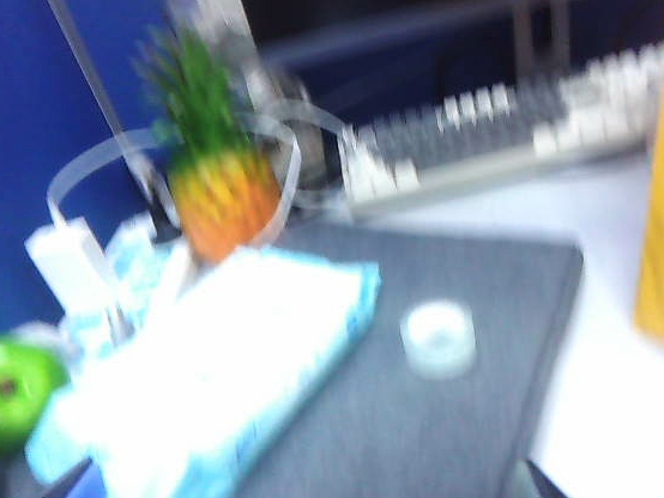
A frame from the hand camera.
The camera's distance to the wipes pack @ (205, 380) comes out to thirteen inches.
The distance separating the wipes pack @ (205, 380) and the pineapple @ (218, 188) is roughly nine inches.
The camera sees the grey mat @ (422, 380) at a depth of thirteen inches.
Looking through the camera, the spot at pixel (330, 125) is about twenty-five inches away.
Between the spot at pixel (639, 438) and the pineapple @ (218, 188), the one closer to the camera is the spot at pixel (639, 438).
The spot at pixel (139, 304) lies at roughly nineteen inches from the camera.
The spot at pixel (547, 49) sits twenty-five inches from the camera.
